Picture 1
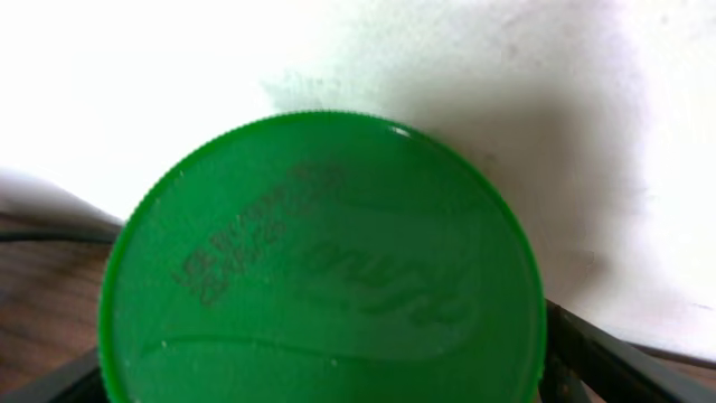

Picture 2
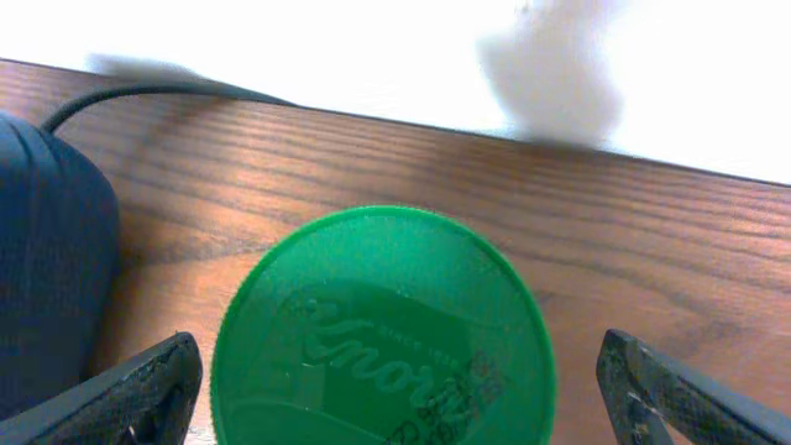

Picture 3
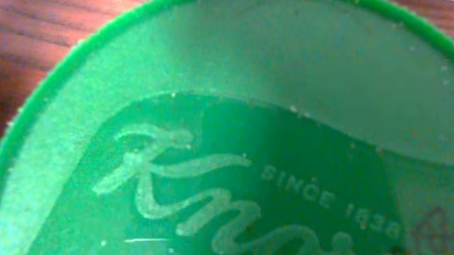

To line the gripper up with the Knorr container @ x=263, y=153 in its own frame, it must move 2 inches up.
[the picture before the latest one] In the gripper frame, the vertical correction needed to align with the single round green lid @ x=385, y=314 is 1 inch up.
